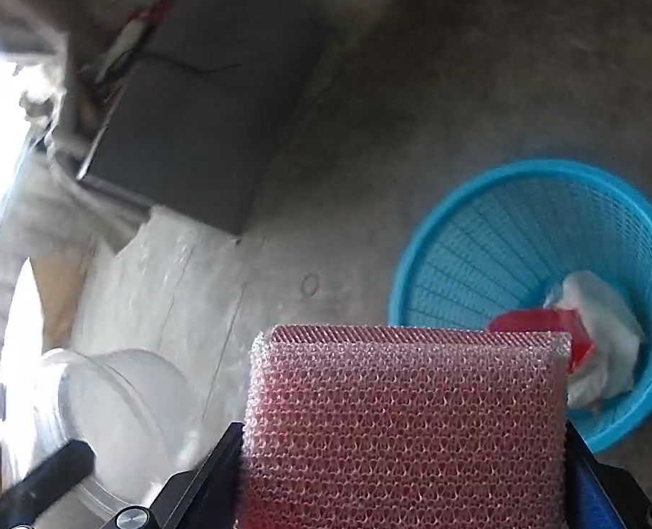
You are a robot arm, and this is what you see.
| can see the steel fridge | No |
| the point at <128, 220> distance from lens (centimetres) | 93.8 |
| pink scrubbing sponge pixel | <400, 527> |
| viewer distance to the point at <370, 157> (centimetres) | 82.7 |
